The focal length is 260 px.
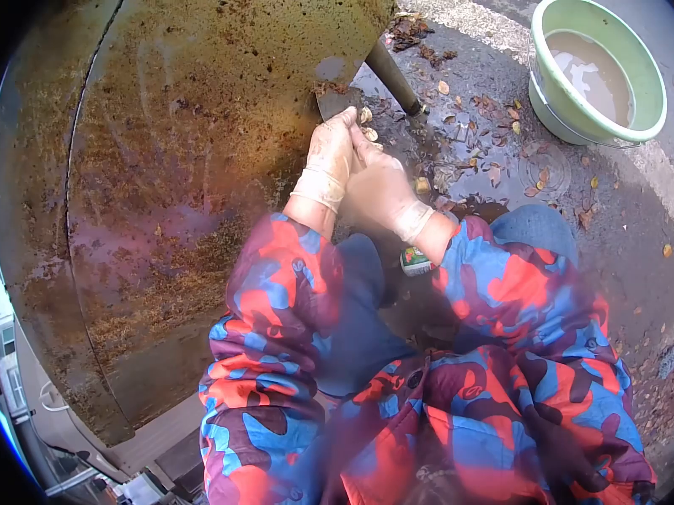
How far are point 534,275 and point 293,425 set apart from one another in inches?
10.83

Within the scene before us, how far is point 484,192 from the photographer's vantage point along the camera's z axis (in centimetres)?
58.6

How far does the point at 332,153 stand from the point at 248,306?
0.597 ft

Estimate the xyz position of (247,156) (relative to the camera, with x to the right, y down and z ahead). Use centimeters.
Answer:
(-9.5, -10.0, 24.6)

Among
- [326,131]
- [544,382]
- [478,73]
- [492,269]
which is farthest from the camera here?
[478,73]

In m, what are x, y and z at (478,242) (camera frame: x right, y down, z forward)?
(0.146, -0.010, 0.238)

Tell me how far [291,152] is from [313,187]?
73 mm

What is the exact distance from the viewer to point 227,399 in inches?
7.25

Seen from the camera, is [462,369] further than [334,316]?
No

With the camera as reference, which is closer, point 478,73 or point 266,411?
point 266,411

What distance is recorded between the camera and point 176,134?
0.162m

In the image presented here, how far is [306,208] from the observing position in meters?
0.264

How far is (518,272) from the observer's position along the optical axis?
0.718ft

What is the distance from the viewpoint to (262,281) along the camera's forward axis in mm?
252

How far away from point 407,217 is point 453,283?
86 mm

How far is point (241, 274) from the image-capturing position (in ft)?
0.878

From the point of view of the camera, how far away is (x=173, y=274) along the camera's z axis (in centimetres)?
24.4

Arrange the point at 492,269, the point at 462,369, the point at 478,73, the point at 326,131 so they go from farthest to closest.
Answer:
the point at 478,73 > the point at 326,131 > the point at 492,269 > the point at 462,369

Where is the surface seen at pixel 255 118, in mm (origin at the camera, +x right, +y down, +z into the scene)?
(-83, -132, 222)

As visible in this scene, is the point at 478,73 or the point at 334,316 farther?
the point at 478,73

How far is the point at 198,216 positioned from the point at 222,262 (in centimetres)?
8.8

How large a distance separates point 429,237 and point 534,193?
50.7 cm

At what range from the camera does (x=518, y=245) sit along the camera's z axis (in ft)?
0.753
